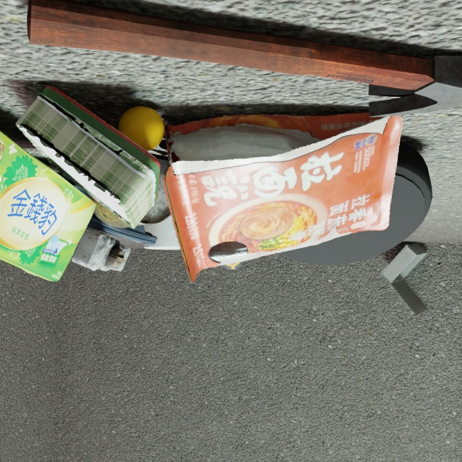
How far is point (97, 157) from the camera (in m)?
0.529
